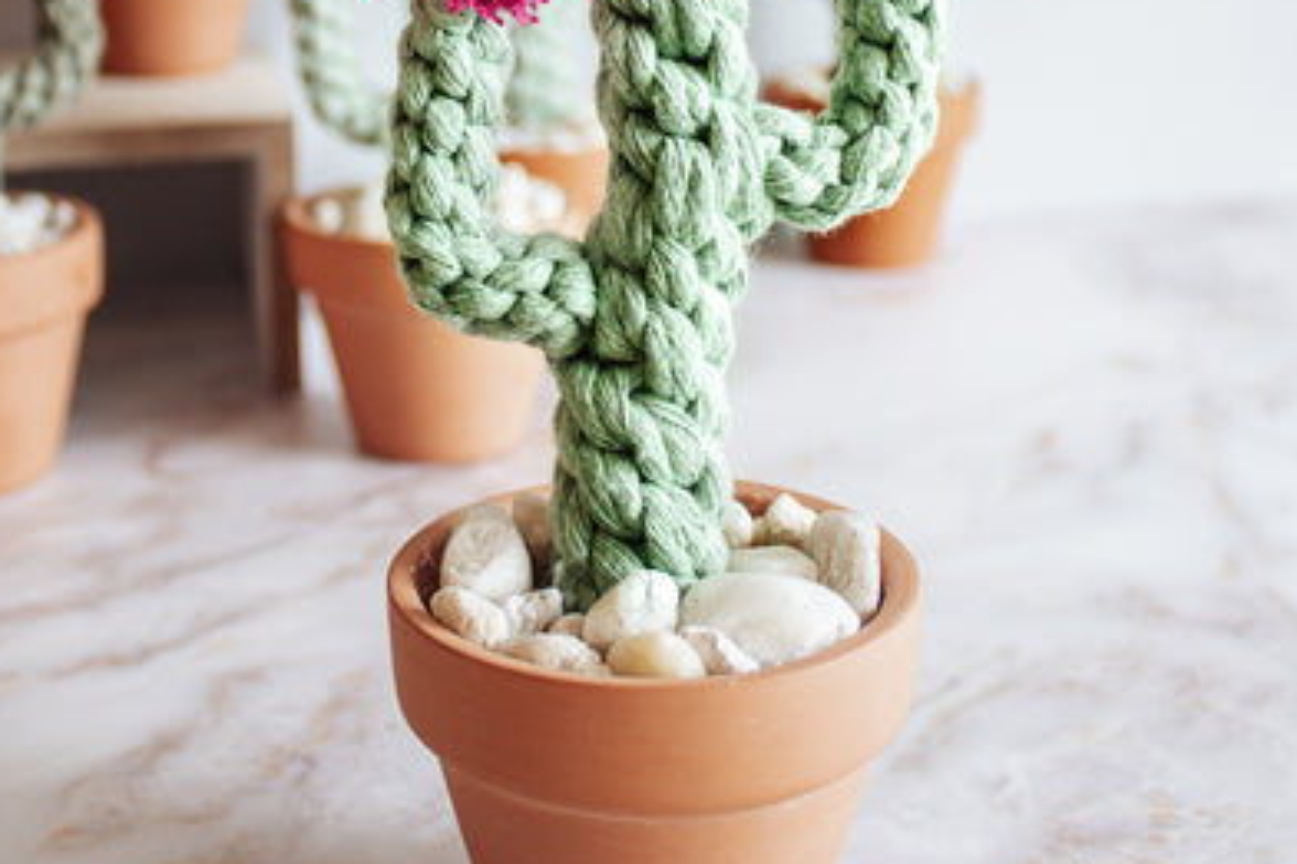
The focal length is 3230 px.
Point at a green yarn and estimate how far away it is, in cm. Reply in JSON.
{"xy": [663, 163], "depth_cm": 40.5}
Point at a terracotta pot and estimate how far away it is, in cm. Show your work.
Location: (650, 802)
Opposite edges: (451, 789), (848, 822)
Span in the image = √((848 - 451)² + (822 - 789)²) = 398 px
Physical span ≈ 4.8 cm
Depth = focal length × physical span / span in the image = 3230 × 4.8 / 398 = 39.0 cm
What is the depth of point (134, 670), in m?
0.507
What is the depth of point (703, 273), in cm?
41.3
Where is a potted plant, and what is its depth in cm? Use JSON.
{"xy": [640, 405], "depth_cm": 41.1}
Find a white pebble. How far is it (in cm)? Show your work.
Location: (769, 614)
Opposite edges: (683, 600), (855, 627)
Span in the image = √((855 - 683)² + (627 - 600)²) = 174 px
Physical span ≈ 2.2 cm
Depth = focal length × physical span / span in the image = 3230 × 2.2 / 174 = 40.8 cm
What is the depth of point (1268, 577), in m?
0.536
